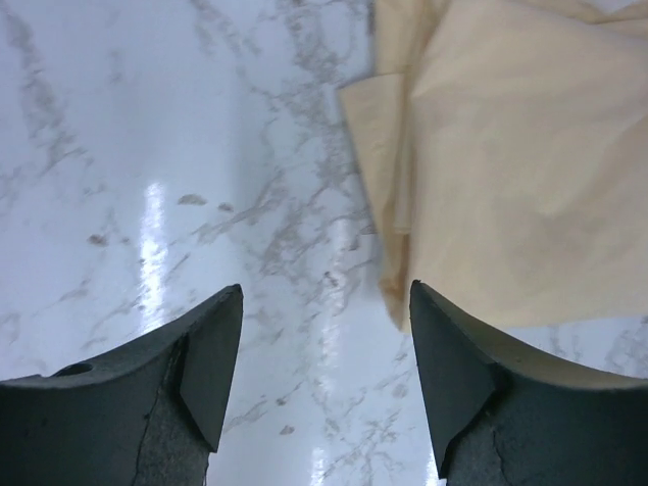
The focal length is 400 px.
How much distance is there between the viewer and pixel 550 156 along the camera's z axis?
27.2 cm

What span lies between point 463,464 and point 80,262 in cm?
24.3

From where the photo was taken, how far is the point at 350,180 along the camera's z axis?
274mm

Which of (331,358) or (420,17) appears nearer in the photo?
(420,17)

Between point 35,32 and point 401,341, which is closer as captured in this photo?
point 35,32

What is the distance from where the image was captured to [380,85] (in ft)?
0.840

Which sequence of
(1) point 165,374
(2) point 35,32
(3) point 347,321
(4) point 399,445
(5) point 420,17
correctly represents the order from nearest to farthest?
(1) point 165,374, (2) point 35,32, (5) point 420,17, (3) point 347,321, (4) point 399,445

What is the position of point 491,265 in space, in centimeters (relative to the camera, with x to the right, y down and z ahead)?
(11.2, 1.5, 26.6)

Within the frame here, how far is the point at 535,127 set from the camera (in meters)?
0.268

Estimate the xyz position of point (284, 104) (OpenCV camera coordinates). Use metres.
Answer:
(-0.025, -0.088, 0.255)

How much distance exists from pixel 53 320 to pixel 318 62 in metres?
0.232

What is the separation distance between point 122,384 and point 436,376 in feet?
0.272

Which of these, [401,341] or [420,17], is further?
[401,341]

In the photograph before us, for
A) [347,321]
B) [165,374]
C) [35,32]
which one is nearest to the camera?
[165,374]

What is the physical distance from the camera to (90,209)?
9.51 inches

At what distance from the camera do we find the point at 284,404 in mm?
297

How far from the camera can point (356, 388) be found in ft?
1.009

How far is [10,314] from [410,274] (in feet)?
0.810

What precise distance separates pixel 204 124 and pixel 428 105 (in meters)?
0.140

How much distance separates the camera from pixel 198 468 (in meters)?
0.100

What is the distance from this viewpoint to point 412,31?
25.4 centimetres

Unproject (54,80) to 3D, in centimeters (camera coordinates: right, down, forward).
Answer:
(-15.1, -9.1, 22.4)

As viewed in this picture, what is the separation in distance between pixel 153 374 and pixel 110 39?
22.4cm
